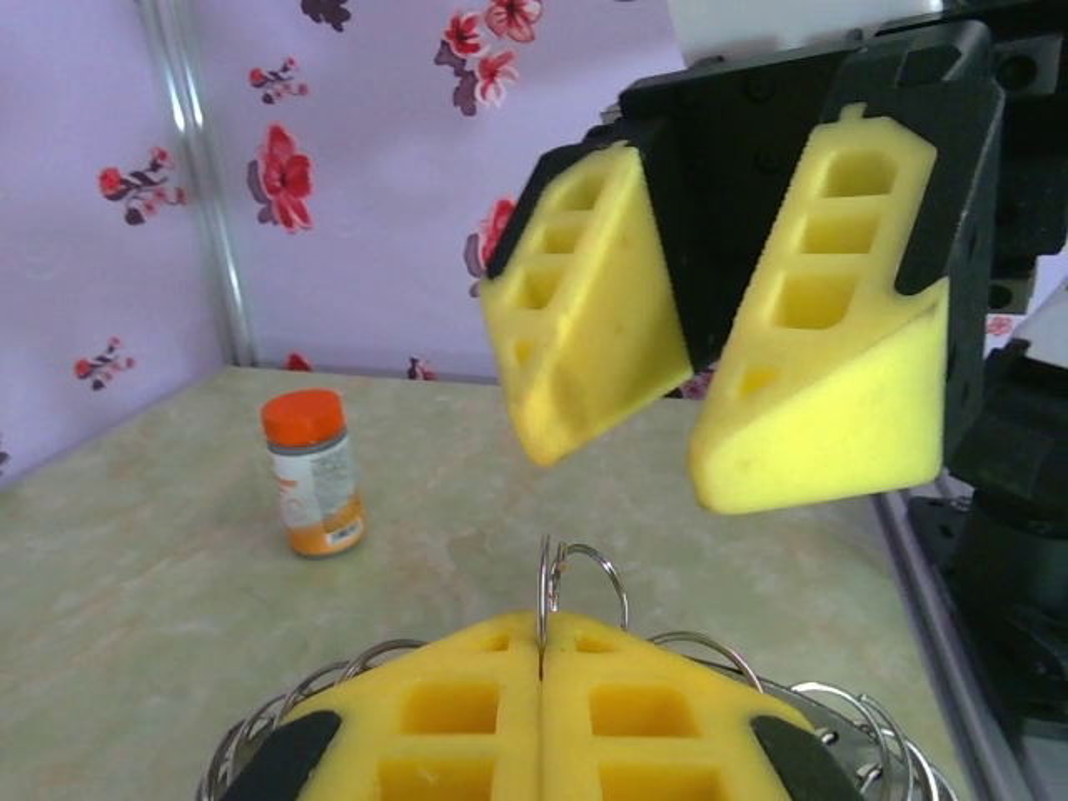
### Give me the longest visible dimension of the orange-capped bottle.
Judging from the image, the orange-capped bottle is about 11.5 cm long.

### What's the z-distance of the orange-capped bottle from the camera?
Seen from the camera, the orange-capped bottle lies at a depth of 42.8 cm.

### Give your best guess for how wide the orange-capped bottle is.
The orange-capped bottle is roughly 4.9 cm across.

